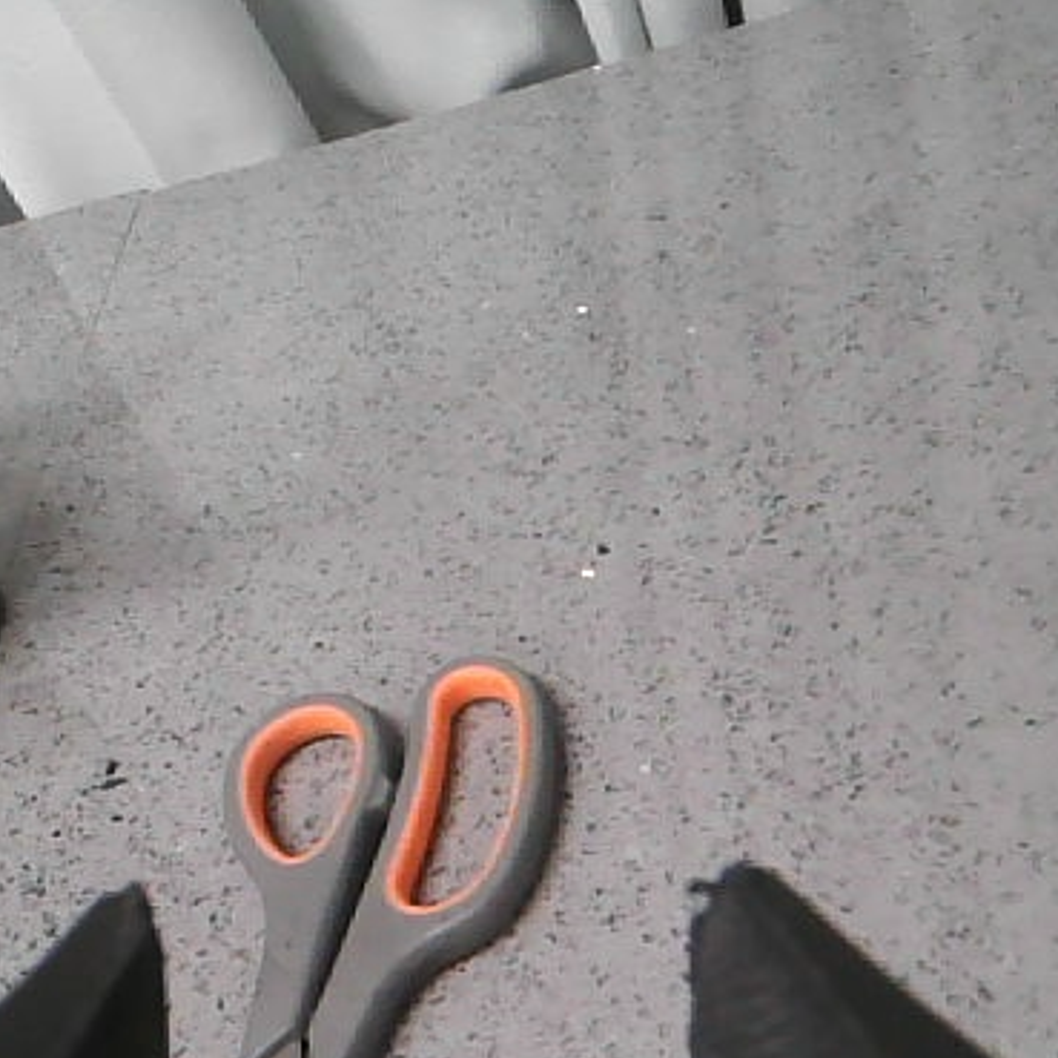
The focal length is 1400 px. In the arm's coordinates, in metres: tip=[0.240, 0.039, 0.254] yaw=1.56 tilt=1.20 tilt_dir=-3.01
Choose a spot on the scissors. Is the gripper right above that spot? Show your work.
Scissors: pixel (356, 933)
Going straight down, the gripper lands: below the image
Error right in the image: about -0.061 m
Error up in the image: about 0.095 m
Image right, in the arm's axes = (cos(yaw), sin(yaw)) = (cos(1.56), sin(1.56)) = (0.011, 1.000)
Image up, in the arm's axes = (-sin(yaw), cos(yaw)) = (-1.000, 0.011)
Move = error right * image right + error up * image up = -0.061 * (0.011, 1.000) + 0.095 * (-1.000, 0.011) = (-0.096, -0.060) m
New position = tip + move = (0.240, 0.039) + (-0.096, -0.060) = (0.144, -0.021) m
Length of the move = sqrt((-0.096)^2 + (-0.060)^2) = 0.113 m
Lined up (within 0.02 m)? 0.113 >= 0.02, so no
